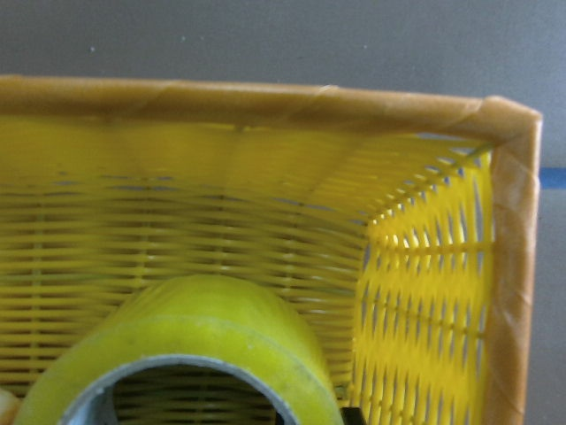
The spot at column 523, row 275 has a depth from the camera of 5.0 inches.
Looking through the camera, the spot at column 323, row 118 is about 4.7 inches away.
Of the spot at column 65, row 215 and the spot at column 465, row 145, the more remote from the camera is the spot at column 65, row 215.
